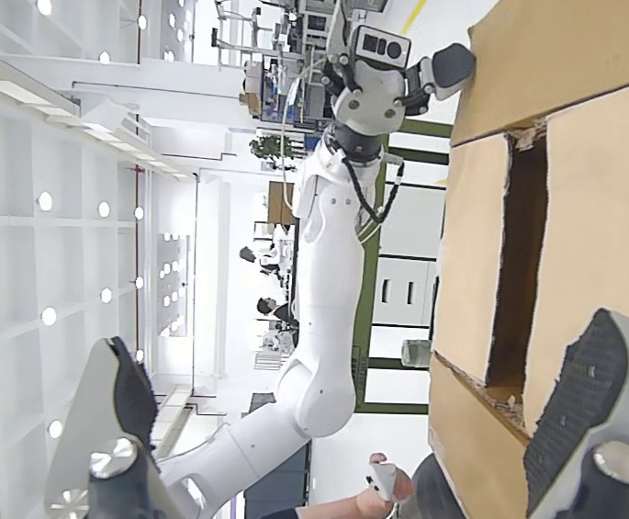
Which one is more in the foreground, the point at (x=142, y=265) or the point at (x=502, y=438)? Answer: The point at (x=502, y=438).
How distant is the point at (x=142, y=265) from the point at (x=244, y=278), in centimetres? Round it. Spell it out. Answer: One hundred eighty-one centimetres.
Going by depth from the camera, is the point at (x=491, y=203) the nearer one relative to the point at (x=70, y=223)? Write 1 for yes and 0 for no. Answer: 1
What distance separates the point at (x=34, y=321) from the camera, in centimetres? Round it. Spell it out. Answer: Five hundred fourteen centimetres.
